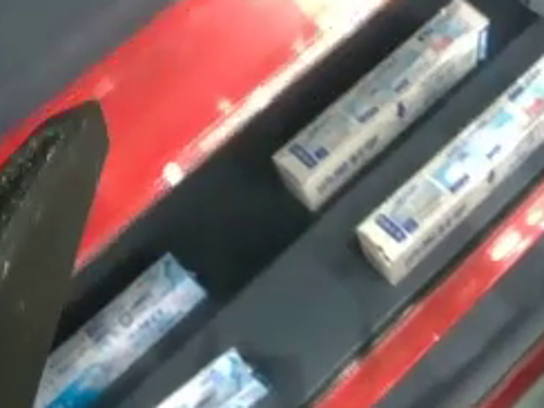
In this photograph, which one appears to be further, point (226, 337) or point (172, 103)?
point (226, 337)

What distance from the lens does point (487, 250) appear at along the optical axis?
0.591 m

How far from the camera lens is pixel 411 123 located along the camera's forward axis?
2.090 feet

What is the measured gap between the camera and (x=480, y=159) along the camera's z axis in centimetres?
56.0

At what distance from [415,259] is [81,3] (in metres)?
0.422

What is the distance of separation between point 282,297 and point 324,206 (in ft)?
0.285

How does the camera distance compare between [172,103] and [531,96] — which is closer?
[172,103]

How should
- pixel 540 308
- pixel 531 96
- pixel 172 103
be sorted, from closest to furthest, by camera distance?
pixel 172 103, pixel 531 96, pixel 540 308

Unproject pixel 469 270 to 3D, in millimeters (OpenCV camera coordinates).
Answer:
(163, 55, 590)

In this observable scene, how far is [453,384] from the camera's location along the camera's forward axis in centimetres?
92.6

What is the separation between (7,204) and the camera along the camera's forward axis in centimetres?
10.2

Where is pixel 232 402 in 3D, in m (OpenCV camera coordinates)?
(-0.028, 0.148, 0.553)

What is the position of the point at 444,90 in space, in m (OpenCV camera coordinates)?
(0.155, -0.102, 0.636)

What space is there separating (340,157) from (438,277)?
12.6 centimetres

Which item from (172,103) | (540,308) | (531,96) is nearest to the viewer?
(172,103)

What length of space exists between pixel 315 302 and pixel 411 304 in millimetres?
77

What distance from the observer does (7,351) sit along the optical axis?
9.5 centimetres

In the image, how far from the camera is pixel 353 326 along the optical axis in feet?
1.901

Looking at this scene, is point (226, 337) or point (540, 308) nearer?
point (226, 337)

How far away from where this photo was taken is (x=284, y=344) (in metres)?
0.584

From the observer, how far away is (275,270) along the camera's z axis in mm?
611

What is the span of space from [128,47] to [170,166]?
3.6cm

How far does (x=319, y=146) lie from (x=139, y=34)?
1.319 feet
